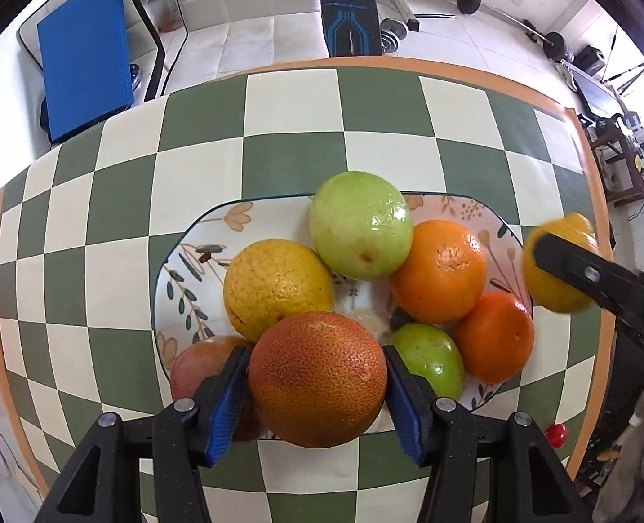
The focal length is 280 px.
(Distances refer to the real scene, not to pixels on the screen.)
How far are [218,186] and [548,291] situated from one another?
0.231 m

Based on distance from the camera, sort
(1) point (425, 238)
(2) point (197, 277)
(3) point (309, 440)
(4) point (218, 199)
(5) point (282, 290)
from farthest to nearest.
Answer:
(4) point (218, 199)
(2) point (197, 277)
(1) point (425, 238)
(5) point (282, 290)
(3) point (309, 440)

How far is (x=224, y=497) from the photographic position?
6.76 inches

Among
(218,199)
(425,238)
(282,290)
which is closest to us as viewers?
(282,290)

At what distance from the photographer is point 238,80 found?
0.675 feet

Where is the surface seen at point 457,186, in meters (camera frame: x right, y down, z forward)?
(0.113, -0.064, 0.205)

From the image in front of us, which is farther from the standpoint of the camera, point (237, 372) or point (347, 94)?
point (347, 94)

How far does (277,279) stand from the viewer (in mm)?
127

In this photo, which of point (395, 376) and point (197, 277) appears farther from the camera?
point (197, 277)

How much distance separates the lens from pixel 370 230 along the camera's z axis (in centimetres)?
12.5

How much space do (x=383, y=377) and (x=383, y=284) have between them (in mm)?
103

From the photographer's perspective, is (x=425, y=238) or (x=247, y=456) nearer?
(x=425, y=238)

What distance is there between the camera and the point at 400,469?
18.2 cm

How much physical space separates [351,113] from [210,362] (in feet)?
0.686

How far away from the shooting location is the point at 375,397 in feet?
0.277

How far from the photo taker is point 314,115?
205 mm

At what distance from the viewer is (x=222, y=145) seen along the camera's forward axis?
19.9 cm

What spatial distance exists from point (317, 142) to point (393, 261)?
123mm

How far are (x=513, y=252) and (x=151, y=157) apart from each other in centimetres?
30.9

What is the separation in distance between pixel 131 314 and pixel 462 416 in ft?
0.762

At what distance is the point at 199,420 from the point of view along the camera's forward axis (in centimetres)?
6.3

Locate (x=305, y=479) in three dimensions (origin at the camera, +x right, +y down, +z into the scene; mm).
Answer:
(-12, 181, 178)

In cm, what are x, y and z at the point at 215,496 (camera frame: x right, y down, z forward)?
(-9.7, 21.7, 17.1)
